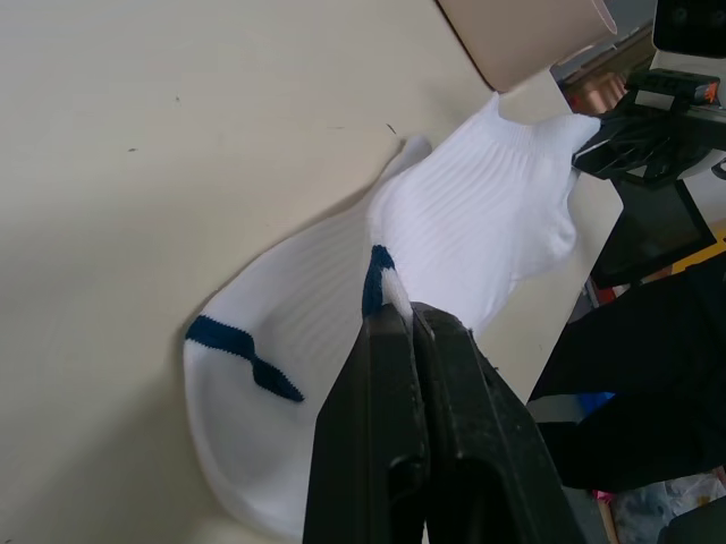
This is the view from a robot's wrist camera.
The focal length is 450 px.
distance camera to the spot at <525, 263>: 0.20 meters
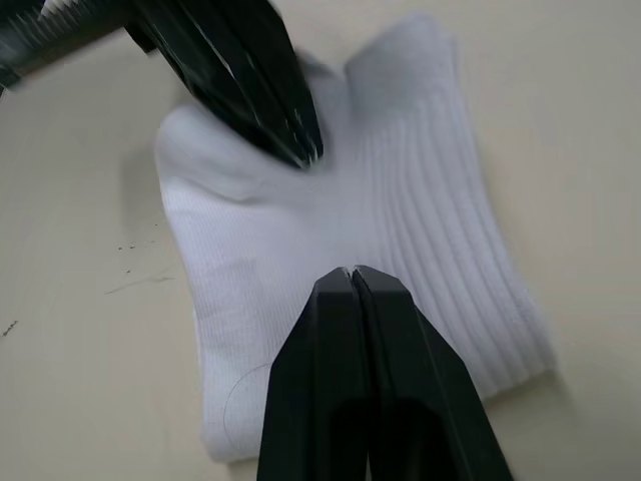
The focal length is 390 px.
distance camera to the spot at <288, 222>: 0.11 meters
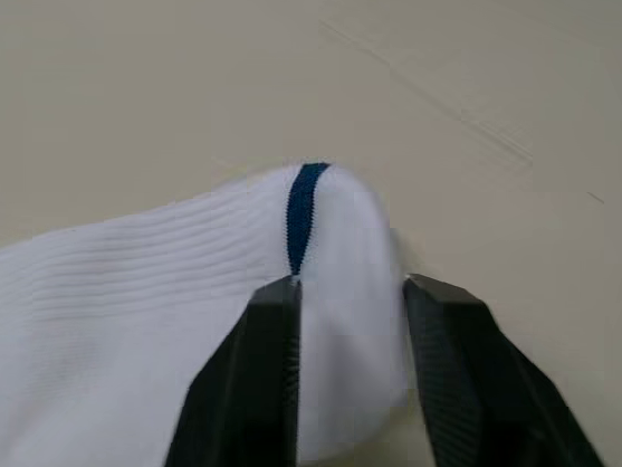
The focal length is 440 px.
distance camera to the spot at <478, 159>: 0.17 meters
